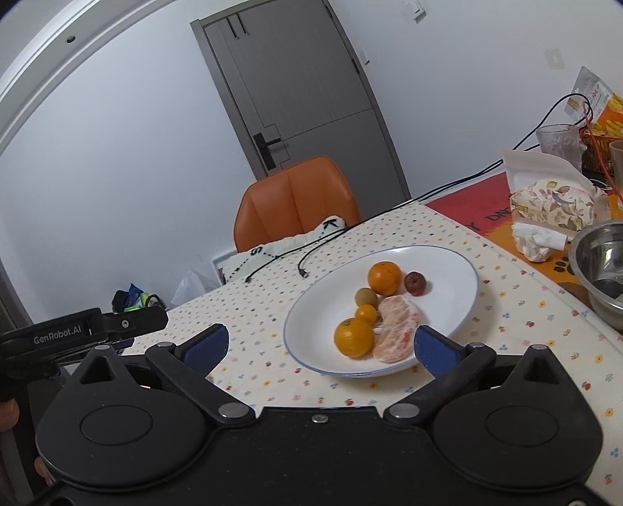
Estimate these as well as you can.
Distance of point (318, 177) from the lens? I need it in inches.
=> 37.6 inches
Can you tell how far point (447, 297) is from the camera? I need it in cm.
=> 28.1 centimetres
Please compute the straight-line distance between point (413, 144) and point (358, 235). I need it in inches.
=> 45.4 inches
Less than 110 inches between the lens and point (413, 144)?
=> yes
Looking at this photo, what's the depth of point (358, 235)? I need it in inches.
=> 22.9 inches
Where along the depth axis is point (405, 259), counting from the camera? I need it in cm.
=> 35.2 centimetres
